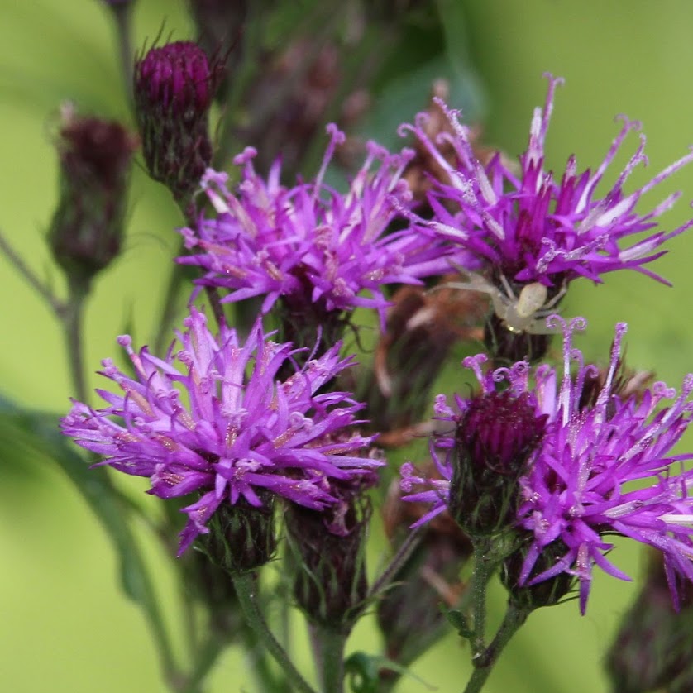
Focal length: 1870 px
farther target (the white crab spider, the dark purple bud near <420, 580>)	the dark purple bud
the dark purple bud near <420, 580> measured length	0.018 meters
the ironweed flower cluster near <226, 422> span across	0.021 meters
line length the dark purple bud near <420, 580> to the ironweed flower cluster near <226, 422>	0.038 meters
